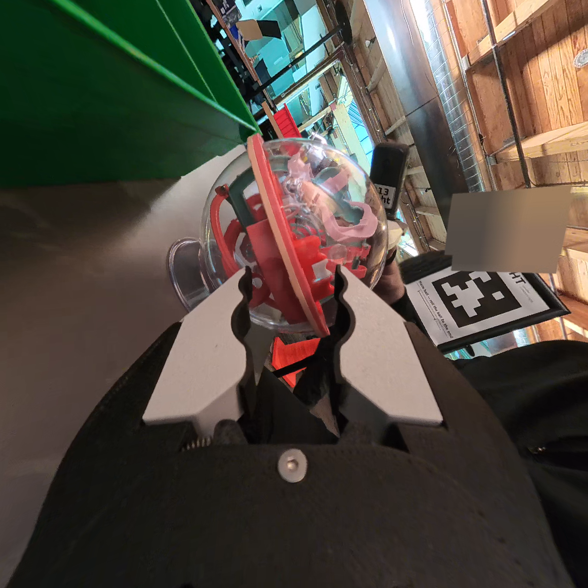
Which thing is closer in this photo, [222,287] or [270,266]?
[222,287]

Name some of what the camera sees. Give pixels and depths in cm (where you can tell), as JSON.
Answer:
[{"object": "clear round stand", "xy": [184, 270]}, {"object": "maze ball", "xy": [295, 242], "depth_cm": 13.2}, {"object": "framed marker sign", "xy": [477, 302], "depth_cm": 67.0}]

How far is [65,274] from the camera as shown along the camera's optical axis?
0.419 ft

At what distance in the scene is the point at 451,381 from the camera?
0.231 feet

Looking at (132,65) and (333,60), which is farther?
(333,60)

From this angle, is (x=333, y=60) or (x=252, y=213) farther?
(x=333, y=60)

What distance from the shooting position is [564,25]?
7.560 ft

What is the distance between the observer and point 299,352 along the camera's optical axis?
1.788 meters

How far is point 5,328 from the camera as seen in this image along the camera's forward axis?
0.325 ft

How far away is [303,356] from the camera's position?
175.4 centimetres

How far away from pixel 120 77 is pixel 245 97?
4.256 m

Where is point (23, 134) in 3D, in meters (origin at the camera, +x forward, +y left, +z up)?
(0.086, 0.094, 0.056)

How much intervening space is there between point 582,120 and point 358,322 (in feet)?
13.852

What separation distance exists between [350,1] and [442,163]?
3.627 m

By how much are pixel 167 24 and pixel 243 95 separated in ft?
14.484

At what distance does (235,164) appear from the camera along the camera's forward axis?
0.511ft

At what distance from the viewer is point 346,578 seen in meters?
0.037

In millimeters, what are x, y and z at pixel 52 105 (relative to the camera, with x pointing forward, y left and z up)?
(80, 78, 61)
